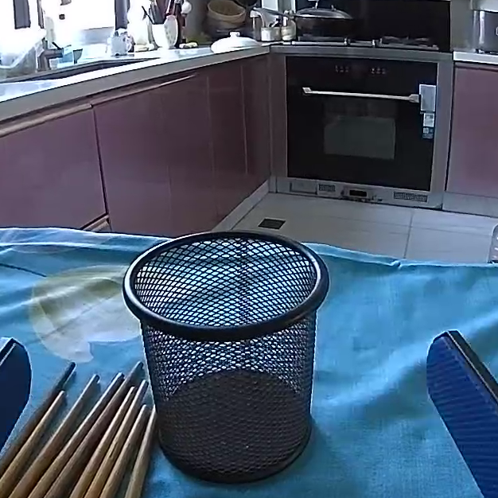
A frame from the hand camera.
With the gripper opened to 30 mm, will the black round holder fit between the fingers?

No

